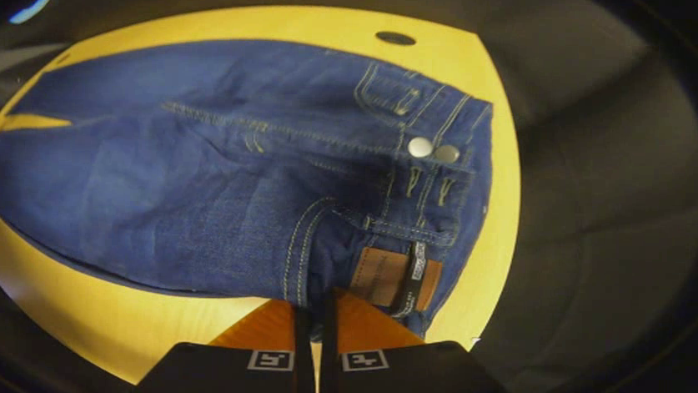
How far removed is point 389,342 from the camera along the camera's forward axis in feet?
0.277

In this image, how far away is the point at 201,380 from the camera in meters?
0.044

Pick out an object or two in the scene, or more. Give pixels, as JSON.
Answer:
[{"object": "waist", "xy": [445, 169]}]

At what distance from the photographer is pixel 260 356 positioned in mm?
67

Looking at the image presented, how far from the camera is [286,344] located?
8.1 cm

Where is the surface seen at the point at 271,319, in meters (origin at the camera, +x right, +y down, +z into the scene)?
(-0.035, 0.067, 0.102)

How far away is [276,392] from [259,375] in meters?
0.011

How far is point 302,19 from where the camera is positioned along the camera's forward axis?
0.279 metres

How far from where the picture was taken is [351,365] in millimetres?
67

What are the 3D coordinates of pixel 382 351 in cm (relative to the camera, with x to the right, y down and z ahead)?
(1.5, 6.4, 7.5)

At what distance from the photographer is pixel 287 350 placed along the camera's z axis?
0.248 feet

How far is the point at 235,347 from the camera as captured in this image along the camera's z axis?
0.072 m
